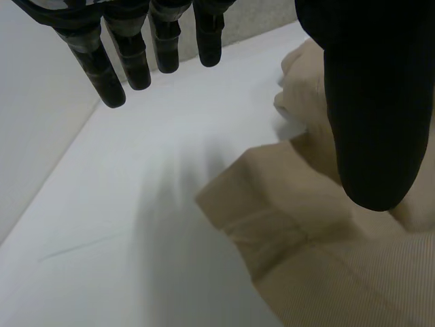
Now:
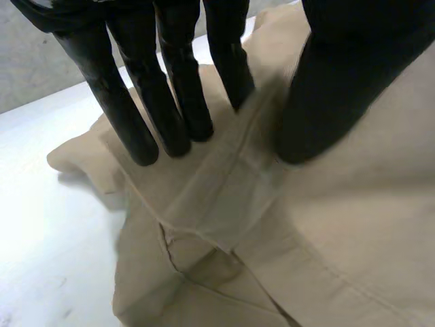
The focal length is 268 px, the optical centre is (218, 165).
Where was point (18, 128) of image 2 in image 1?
[200, 74]
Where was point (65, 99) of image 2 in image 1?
[237, 52]
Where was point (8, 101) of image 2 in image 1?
[186, 52]
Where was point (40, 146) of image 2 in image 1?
[230, 88]
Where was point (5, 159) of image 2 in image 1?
[201, 97]
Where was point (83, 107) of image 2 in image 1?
[260, 58]
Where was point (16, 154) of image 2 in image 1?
[210, 93]
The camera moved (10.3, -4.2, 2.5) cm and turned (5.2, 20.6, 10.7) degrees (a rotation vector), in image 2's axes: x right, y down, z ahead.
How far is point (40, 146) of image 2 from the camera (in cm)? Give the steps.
In image 1: (230, 88)
Lens distortion: small
Corrected for the turn = (230, 88) rotated by (-5.2, -20.6, -10.7) degrees = (119, 118)
Disparity in x = 119 - 40 = 79 px
Pixels from centre = 119 - 218 = -99 px
Depth = (focal length * move right - pixels from centre * move ahead) / disparity = (268 * 10.3 - (-99) * 2.5) / 79 = (2760.4 - (-247.5)) / 79 = 3007.9 / 79 = 38.1 cm
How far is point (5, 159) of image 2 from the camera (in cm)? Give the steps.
In image 1: (201, 97)
Lens distortion: small
Corrected for the turn = (201, 97) rotated by (-5.2, -20.6, -10.7) degrees = (88, 131)
Disparity in x = 88 - 5 = 83 px
Pixels from centre = 88 - 218 = -130 px
Depth = (focal length * move right - pixels from centre * move ahead) / disparity = (268 * 10.3 - (-130) * 2.5) / 83 = (2760.4 - (-325)) / 83 = 3085.4 / 83 = 37.2 cm
